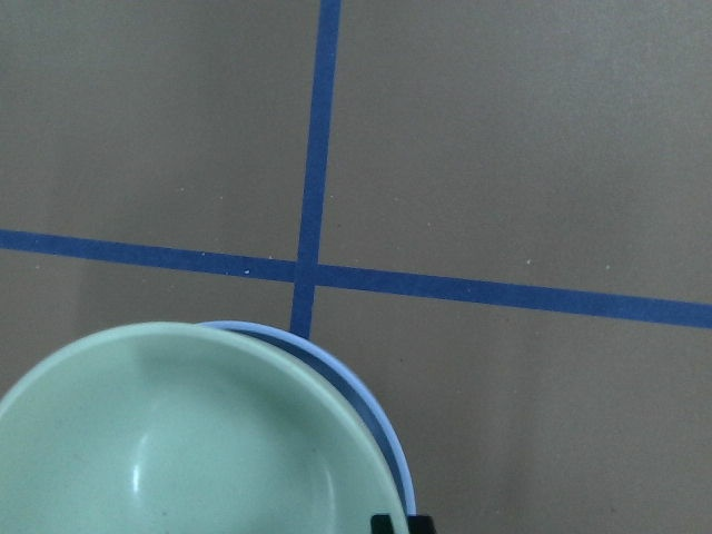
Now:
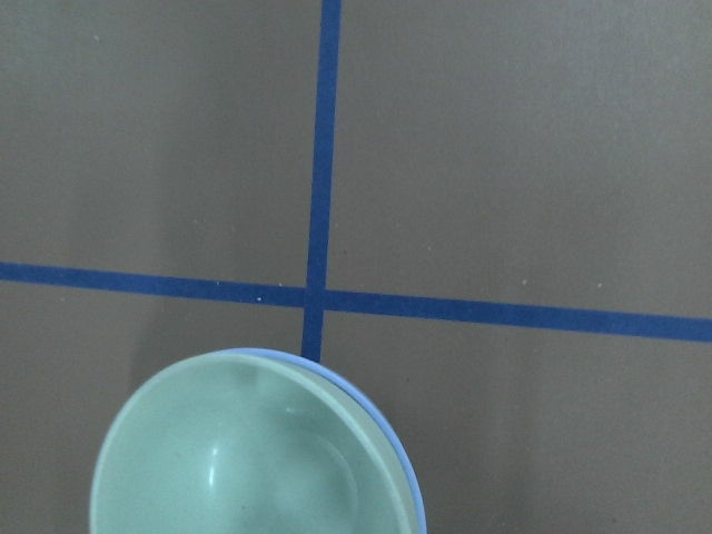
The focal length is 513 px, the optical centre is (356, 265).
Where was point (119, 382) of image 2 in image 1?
hidden
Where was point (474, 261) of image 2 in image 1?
[476, 238]
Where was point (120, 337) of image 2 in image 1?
[98, 309]
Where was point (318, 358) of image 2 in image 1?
[307, 335]
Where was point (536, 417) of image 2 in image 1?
[536, 404]
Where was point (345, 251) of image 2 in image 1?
[340, 224]
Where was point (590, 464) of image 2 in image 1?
[590, 454]
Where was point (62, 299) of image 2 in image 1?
[37, 267]
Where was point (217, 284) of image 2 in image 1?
[203, 255]
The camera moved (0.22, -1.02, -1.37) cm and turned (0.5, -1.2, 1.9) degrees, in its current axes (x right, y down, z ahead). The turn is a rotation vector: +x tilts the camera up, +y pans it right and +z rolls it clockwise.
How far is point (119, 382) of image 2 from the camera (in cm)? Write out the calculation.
In image 1: hidden, so can't triangulate
Depth ≈ 26.9 cm
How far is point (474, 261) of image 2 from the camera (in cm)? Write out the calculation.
In image 1: (476, 238)
Lens distortion: small
With the camera's turn undone = (476, 238) rotated by (-0.5, 1.2, -1.9) degrees = (486, 238)
Shift in y = 238 - 261 = -23 px
Pixels from centre = 238 - 265 = -27 px
Depth = (focal length * move down - pixels from centre * move ahead) / shift = (513 * (-1.02) - (-27) * (-1.37)) / (-23) = (-523.26 - 36.99) / (-23) = -560.25 / (-23) = 24.4 cm
